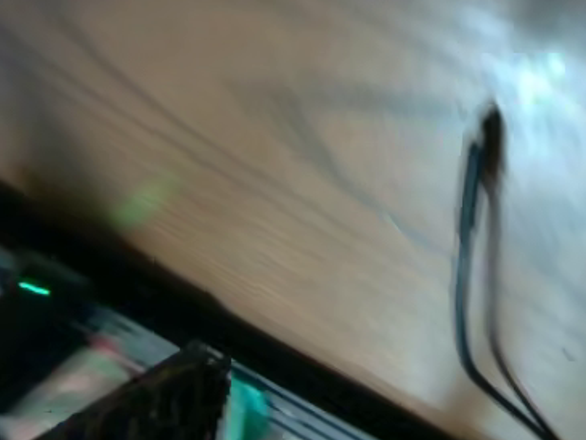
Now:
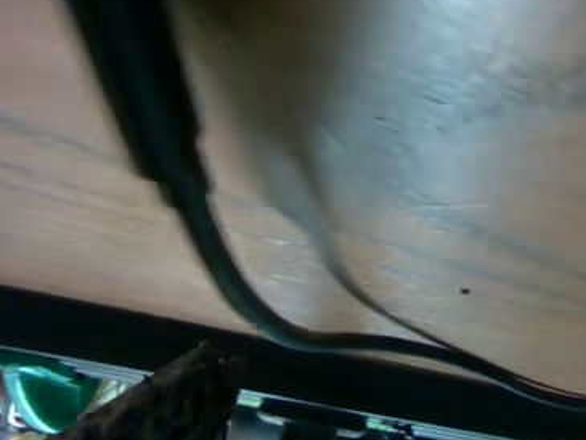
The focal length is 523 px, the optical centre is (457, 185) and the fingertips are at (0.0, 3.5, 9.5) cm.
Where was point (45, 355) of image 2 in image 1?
[262, 380]
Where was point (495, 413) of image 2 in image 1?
out of view
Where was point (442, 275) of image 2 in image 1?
[556, 339]
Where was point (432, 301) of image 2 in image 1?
[545, 365]
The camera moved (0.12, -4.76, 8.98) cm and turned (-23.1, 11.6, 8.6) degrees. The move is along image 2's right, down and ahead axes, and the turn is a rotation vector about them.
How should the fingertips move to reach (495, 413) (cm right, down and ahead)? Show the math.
In image 1: out of view, so can't triangulate
Depth by eye ~ 21.4 cm
Right of the camera = (x - centre x) * depth / focal length = (495 - 457) * 21.4 / 523 = 1.6 cm
Down from the camera = (y - centre y) * depth / focal length = (413 - 185) * 21.4 / 523 = 9.3 cm
From the fingertips = (right, down, depth) - fingertips = (1.6, 9.3, 21.4) - (0.0, 3.5, 9.5) = (1.6, 5.8, 11.9) cm
Would the fingertips close on that exact spot? no
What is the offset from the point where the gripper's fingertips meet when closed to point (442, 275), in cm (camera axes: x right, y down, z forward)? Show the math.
In image 1: (556, 339)
Lens distortion: small
Corrected for the turn = (556, 339) rotated by (23.1, -11.6, -8.6) degrees = (452, 115)
Disparity in y = 115 - 275 = -160 px
Pixels from centre = 115 - 185 = -70 px
Depth = (focal length * move down - pixels from centre * move ahead) / disparity = (523 * (-4.76) - (-70) * 8.98) / (-160) = (-2489.48 - (-628.6)) / (-160) = -1860.88 / (-160) = 11.6 cm
Right of the camera = (x - centre x) * depth / focal length = (442 - 457) * 11.6 / 523 = -0.3 cm
Down from the camera = (y - centre y) * depth / focal length = (275 - 185) * 11.6 / 523 = 2.0 cm
From the fingertips = (right, down, depth) - fingertips = (-0.3, 2.0, 11.6) - (0.0, 3.5, 9.5) = (-0.3, -1.5, 2.1) cm
Would the fingertips close on that exact spot? no
